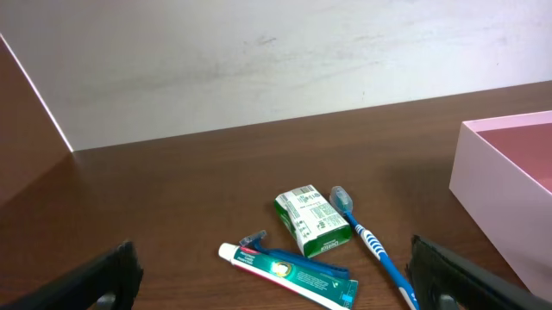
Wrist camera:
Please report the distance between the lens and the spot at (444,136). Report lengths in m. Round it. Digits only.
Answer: 0.46
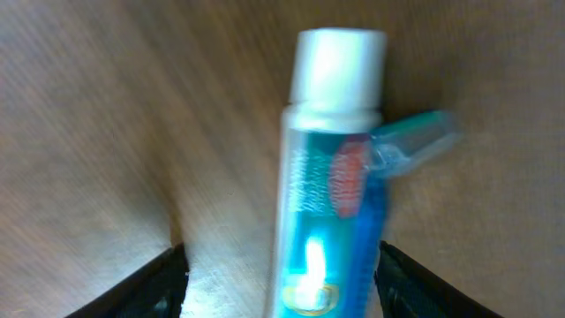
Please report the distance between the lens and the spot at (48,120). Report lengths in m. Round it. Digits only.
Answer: 0.08
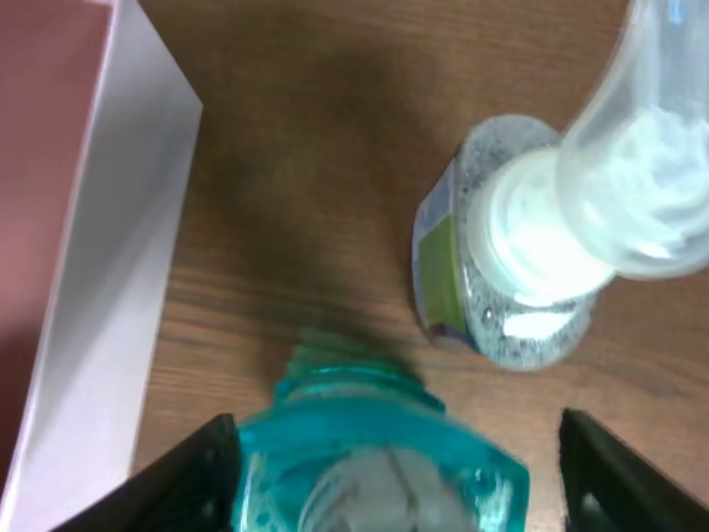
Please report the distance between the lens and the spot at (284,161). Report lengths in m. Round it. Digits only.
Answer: 0.25
